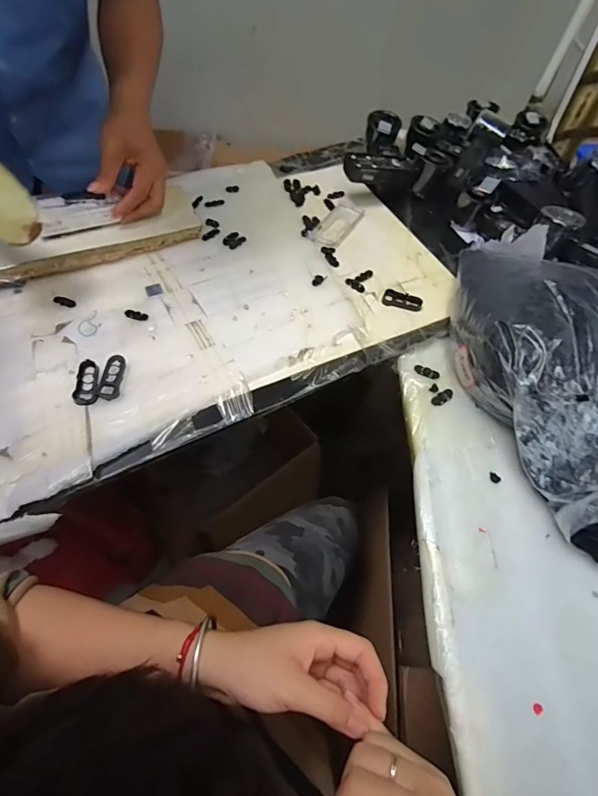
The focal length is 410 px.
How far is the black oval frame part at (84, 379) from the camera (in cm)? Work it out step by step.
Opposite edges: (87, 359), (84, 405)
Physical size ≈ 4.9 cm
Size in pixels = sqrt((87 - 84)^2 + (405 - 359)^2) = 46 px
Distance from the camera = focal length * physical size / size in pixels = 410 * 4.9 / 46 = 43.7 cm
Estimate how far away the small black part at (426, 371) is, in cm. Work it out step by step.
Opposite edges: (414, 367), (439, 377)
Physical size ≈ 3.2 cm
Size in pixels = sqrt((439 - 414)^2 + (377 - 367)^2) = 27 px
Distance from the camera = focal length * physical size / size in pixels = 410 * 3.2 / 27 = 48.6 cm
